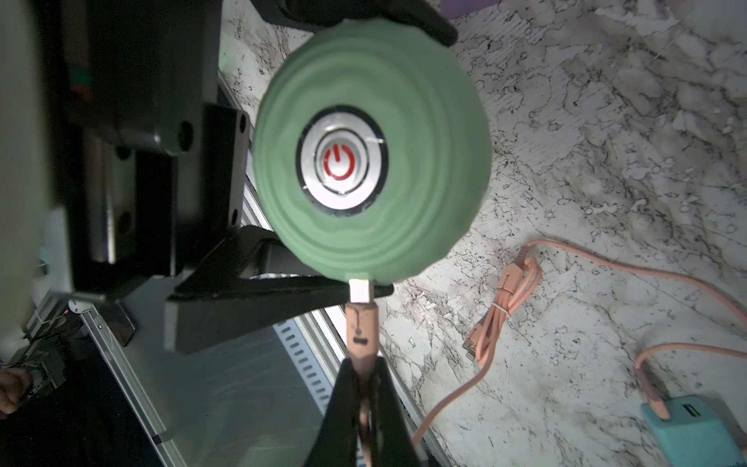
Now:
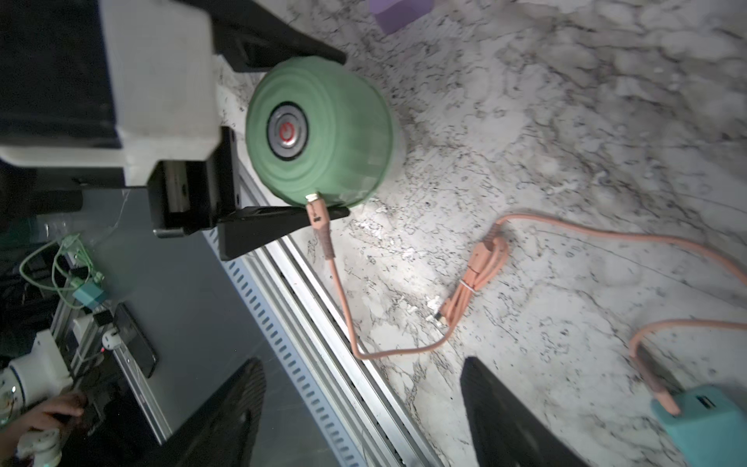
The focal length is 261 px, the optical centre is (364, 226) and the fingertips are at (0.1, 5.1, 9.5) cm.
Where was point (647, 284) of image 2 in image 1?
[660, 306]
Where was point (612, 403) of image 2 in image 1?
[607, 404]
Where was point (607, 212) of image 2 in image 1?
[639, 238]
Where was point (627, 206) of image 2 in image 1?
[659, 234]
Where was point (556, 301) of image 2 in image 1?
[574, 312]
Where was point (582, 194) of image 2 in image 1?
[619, 218]
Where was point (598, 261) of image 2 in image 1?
[621, 281]
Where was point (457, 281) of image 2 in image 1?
[482, 284]
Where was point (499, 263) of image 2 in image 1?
[531, 286]
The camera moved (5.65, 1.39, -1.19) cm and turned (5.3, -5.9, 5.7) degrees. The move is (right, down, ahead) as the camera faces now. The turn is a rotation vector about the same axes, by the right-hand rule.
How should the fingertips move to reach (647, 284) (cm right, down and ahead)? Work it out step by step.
Same point in image 1: (660, 306)
Lens distortion: small
With the camera's turn undone = (660, 306) rotated by (-5.3, 5.9, -5.7) degrees = (751, 310)
Shift in x = 751 - 647 = 104 px
Pixels from centre = 751 - 364 = 387 px
Depth = (focal length * move right - pixels from centre * move ahead) / shift = (261 * 5.65 - 387 * (-1.19)) / 104 = (1474.65 - (-460.53)) / 104 = 1935.18 / 104 = 18.6 cm
Right of the camera ~ 20.2 cm
Down from the camera ~ 3.9 cm
Offset = (right, down, depth) - fingertips = (20.2, 3.9, 18.6) - (0.1, 5.1, 9.5) = (20.1, -1.2, 9.1) cm
Would the fingertips close on that exact spot? no
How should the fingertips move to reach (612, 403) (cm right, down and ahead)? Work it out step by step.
Same point in image 1: (607, 404)
Lens distortion: small
With the camera's turn undone = (607, 404) rotated by (-5.3, 5.9, -5.7) degrees = (706, 435)
Shift in x = 706 - 612 = 94 px
Pixels from centre = 706 - 364 = 342 px
Depth = (focal length * move right - pixels from centre * move ahead) / shift = (261 * 5.65 - 342 * (-1.19)) / 94 = (1474.65 - (-406.98)) / 94 = 1881.63 / 94 = 20.0 cm
Right of the camera ~ 19.1 cm
Down from the camera ~ 12.7 cm
Offset = (right, down, depth) - fingertips = (19.1, 12.7, 20.0) - (0.1, 5.1, 9.5) = (19.0, 7.6, 10.5) cm
Would the fingertips close on that exact spot? no
